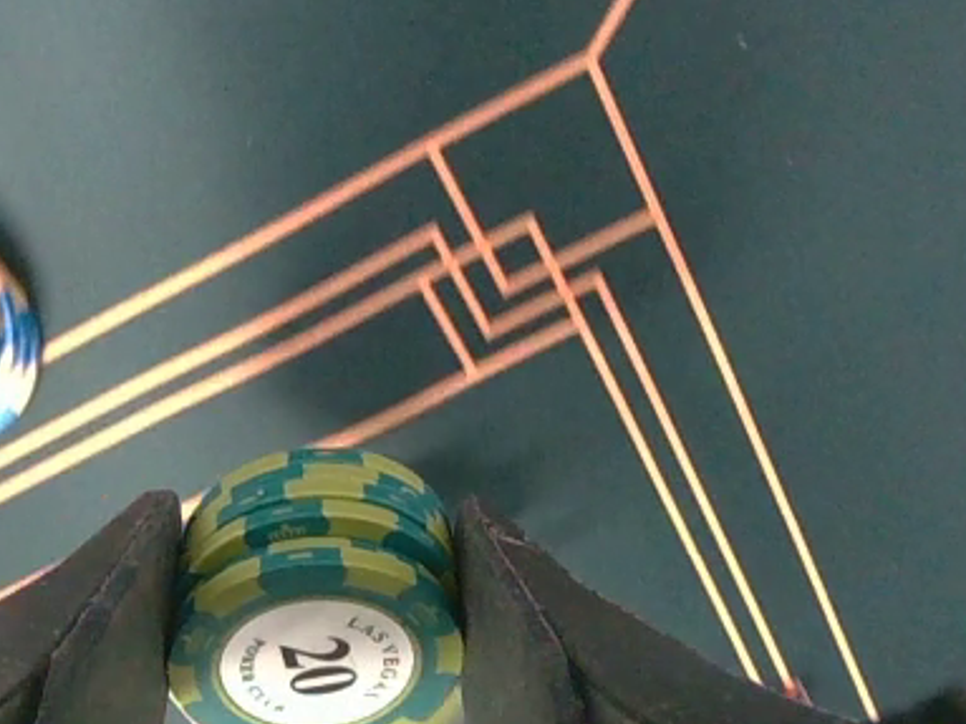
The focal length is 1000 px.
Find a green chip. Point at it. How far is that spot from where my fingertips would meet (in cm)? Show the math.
Where the fingertips would meet: pixel (318, 515), depth ≈ 14.9 cm
Green chip: pixel (319, 647), depth ≈ 12.7 cm
Forward = object depth − fingertip depth = 12.7 − 14.9 = -2.2 cm
Right of the fingertips ≈ 0.1 cm
Down from the fingertips ≈ 1.4 cm
Straight-line distance = √(forward² + right² + down²) = √((-2.2)² + 0.1² + 1.4²) = 2.6 cm
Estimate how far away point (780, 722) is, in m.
0.066
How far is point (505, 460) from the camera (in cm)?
18.2
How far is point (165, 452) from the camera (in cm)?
18.3
